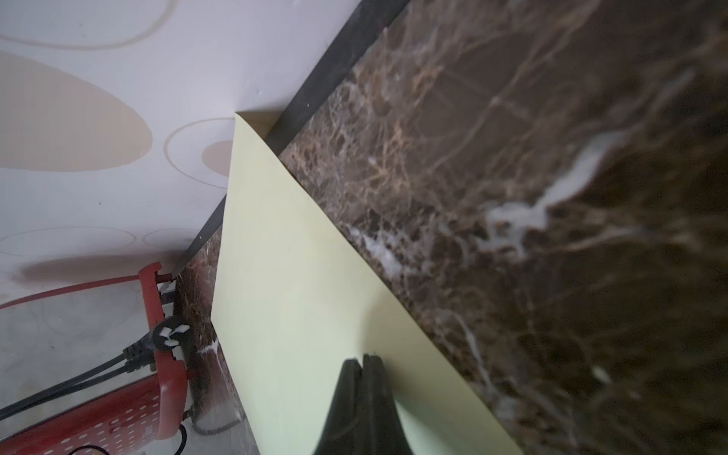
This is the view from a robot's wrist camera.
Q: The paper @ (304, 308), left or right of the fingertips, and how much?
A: Close to 30 mm left.
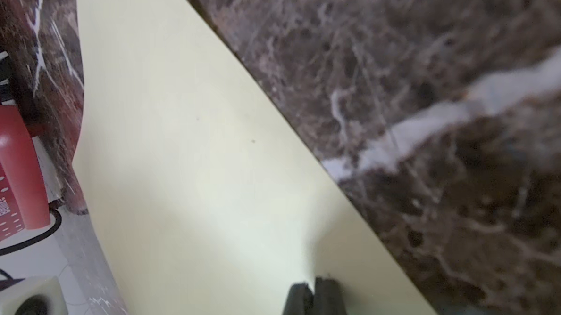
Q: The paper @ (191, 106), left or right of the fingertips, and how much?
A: Close to 43 mm left.
